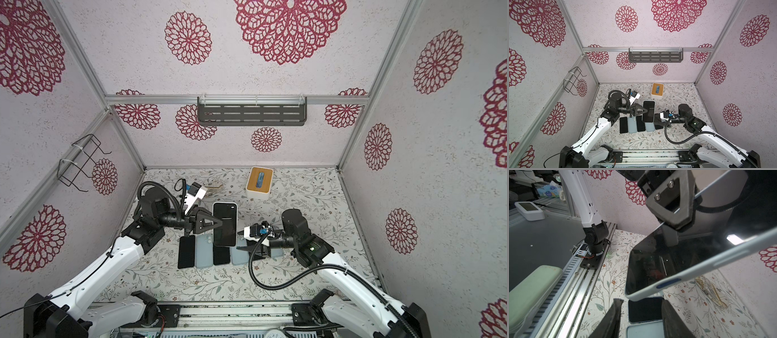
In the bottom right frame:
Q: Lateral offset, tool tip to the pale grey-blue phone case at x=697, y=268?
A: 3.7 centimetres to the right.
